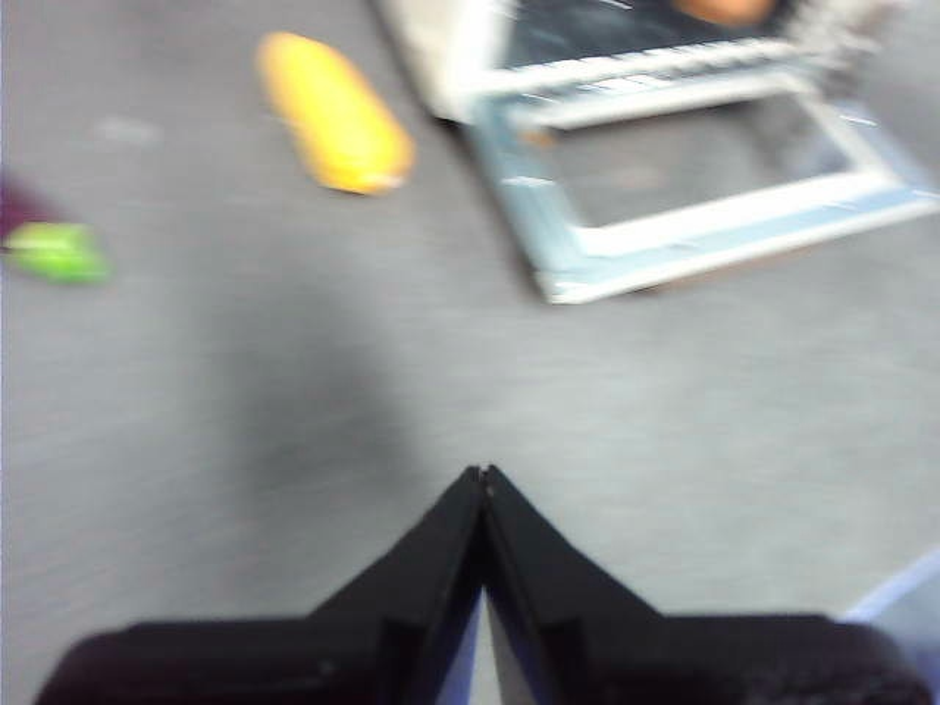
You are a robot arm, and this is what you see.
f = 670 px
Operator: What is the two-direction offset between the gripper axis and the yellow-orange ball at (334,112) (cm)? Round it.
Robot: The gripper should go 9 cm to the left and 7 cm up.
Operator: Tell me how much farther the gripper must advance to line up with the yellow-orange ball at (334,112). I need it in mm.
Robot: Estimated 334 mm.
